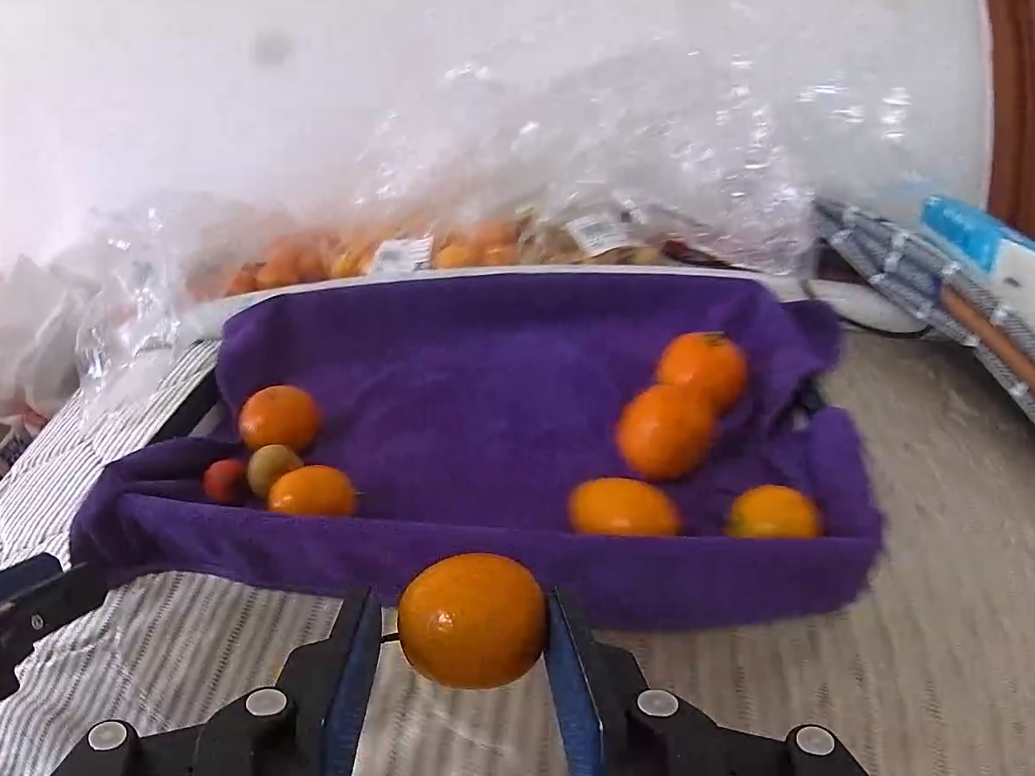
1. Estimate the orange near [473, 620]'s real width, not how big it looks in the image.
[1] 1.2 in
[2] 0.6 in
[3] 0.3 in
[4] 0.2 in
1
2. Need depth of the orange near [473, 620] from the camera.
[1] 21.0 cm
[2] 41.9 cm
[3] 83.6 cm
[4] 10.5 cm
4
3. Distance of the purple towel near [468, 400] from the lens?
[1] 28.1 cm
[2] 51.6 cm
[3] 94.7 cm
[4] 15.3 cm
1
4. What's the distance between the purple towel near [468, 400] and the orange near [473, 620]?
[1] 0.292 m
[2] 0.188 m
2
